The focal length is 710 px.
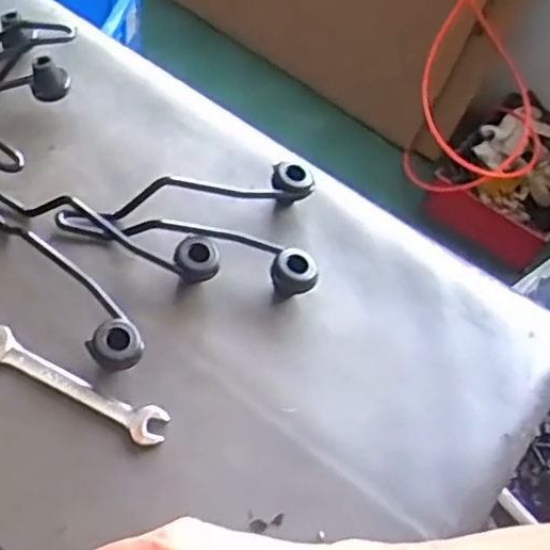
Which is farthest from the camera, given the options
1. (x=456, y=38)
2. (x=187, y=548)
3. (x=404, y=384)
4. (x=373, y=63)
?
(x=373, y=63)

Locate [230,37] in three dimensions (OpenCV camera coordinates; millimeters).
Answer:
(-121, -630, 1881)

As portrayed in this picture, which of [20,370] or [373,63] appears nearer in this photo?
[20,370]

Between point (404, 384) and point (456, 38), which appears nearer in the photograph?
point (404, 384)

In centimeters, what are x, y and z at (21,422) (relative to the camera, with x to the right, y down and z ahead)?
(-16.4, 9.5, 45.2)

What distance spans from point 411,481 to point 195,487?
138 mm

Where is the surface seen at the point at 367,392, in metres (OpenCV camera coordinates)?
(0.062, 0.081, 0.497)

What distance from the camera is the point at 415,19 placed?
144.4 cm

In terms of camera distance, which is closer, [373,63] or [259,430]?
[259,430]

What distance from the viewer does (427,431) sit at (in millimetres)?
486

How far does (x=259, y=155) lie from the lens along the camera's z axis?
1.997ft

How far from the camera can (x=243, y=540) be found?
0.345m

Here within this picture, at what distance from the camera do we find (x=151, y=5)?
195.6 cm

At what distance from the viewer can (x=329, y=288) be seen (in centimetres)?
53.5

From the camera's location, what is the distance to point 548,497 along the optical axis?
1203mm

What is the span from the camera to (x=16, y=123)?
23.41 inches

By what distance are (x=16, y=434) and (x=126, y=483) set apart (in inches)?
3.10

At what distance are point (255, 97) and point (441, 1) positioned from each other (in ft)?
1.860

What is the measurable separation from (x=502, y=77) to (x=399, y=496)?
4.000ft

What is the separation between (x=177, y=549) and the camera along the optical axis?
32.2 centimetres

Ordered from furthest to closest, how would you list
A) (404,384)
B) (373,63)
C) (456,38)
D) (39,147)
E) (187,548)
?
(373,63) > (456,38) > (39,147) > (404,384) > (187,548)

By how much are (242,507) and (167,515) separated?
0.046 m

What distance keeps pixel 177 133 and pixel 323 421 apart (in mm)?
281
